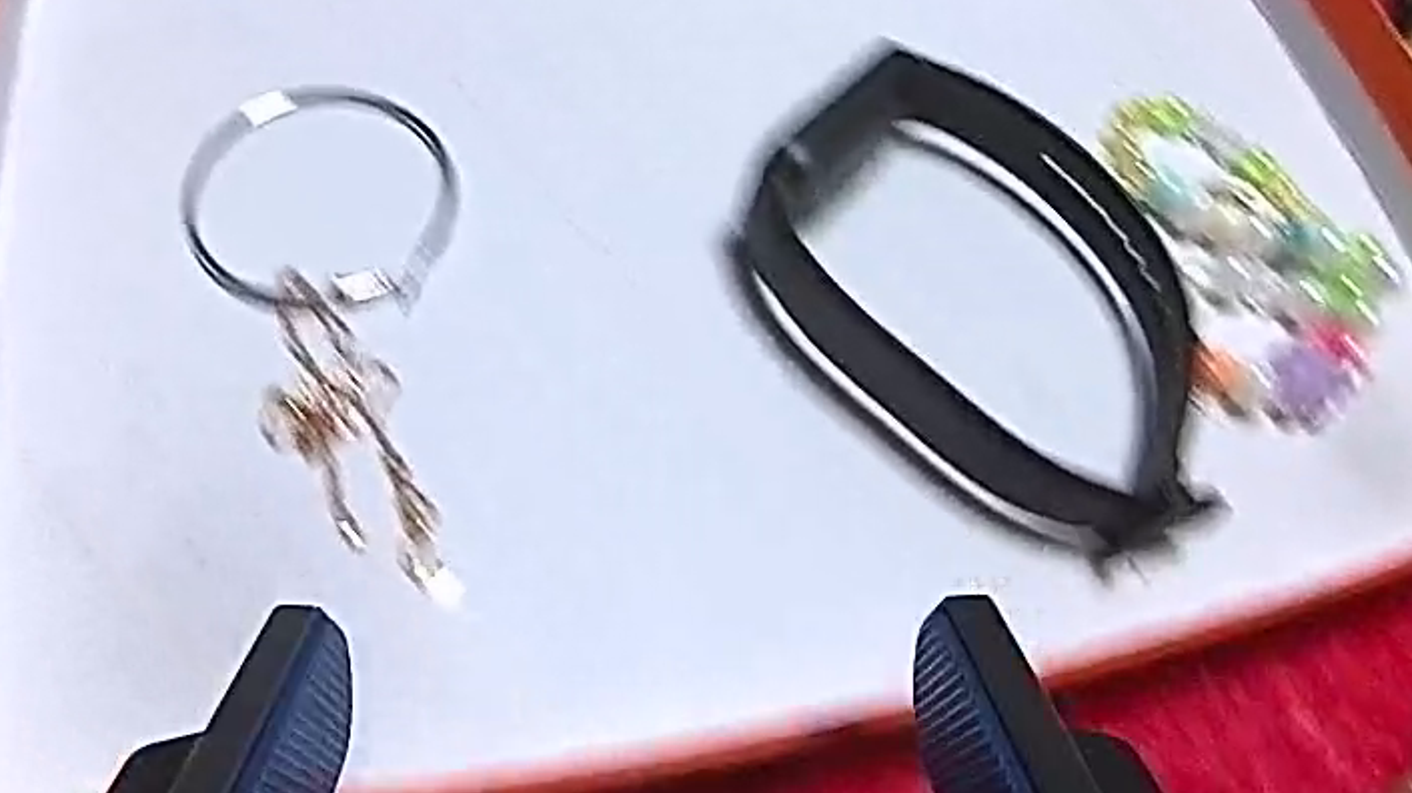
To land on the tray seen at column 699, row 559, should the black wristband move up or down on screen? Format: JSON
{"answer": "down"}
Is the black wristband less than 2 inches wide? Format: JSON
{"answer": false}
